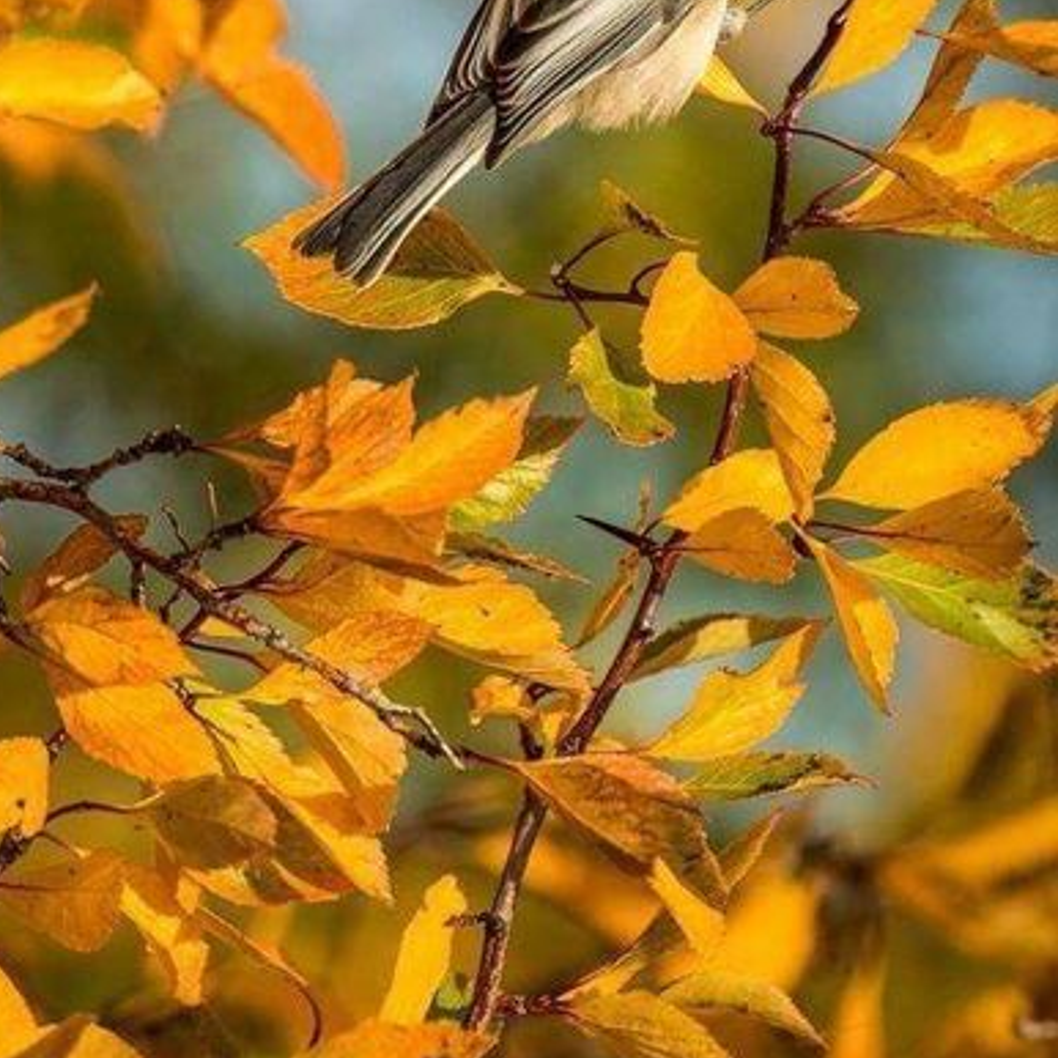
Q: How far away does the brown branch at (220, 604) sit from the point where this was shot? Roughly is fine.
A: 30 inches.
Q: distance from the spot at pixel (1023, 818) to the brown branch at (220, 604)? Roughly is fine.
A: 17 inches.
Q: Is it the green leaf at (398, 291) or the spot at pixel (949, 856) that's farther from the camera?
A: The spot at pixel (949, 856).
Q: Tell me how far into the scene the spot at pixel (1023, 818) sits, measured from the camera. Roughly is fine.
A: 44 inches.
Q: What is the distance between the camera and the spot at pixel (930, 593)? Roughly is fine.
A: 31 inches.
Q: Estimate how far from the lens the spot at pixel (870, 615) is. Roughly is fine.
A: 31 inches.
